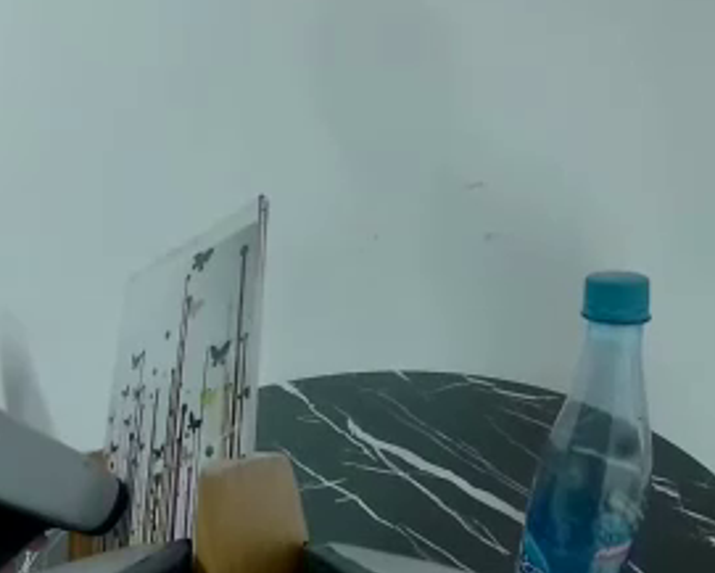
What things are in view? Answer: A bottle, a butterfly-patterned panel, a wooden piece, a dark table and gripper parts
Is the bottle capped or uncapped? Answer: Capped
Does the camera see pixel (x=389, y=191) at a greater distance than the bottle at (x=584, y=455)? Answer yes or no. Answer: Yes.
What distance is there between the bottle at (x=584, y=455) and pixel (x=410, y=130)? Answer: 52.9cm.
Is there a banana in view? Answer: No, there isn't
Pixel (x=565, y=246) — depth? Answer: 59.8cm.
